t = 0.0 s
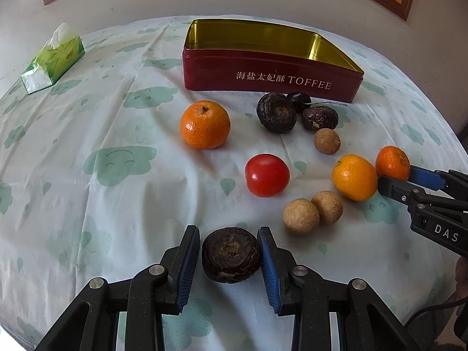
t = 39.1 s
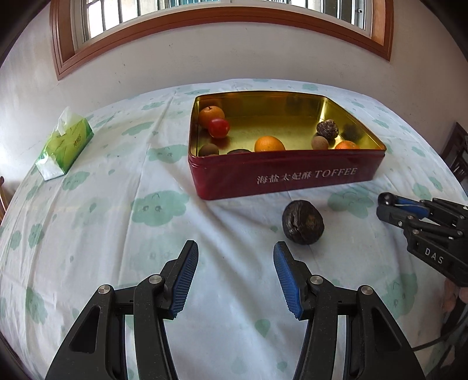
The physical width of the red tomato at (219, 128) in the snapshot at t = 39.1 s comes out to 0.029 metres.
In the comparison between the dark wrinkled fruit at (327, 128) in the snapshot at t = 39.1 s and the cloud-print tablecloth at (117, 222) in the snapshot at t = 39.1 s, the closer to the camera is the cloud-print tablecloth.
